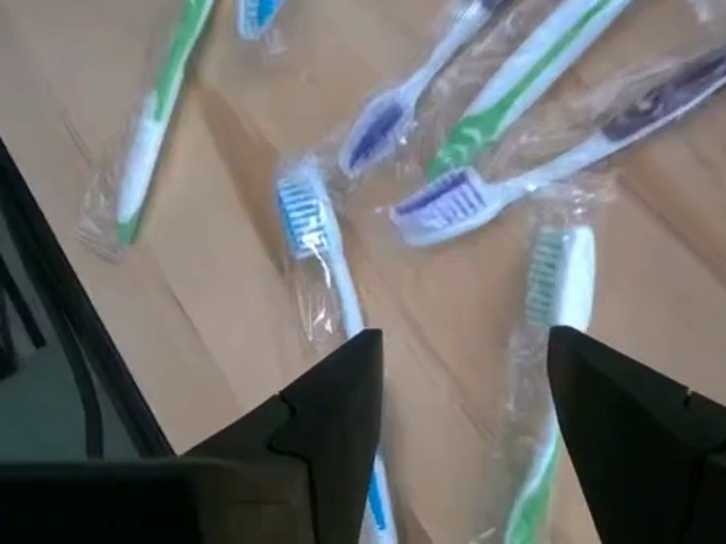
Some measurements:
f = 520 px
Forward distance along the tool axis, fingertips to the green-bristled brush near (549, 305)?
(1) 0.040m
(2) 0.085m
(1) 0.040m
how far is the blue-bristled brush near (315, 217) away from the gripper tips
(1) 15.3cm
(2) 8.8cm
(2) 8.8cm
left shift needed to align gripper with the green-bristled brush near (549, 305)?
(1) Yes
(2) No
(2) No
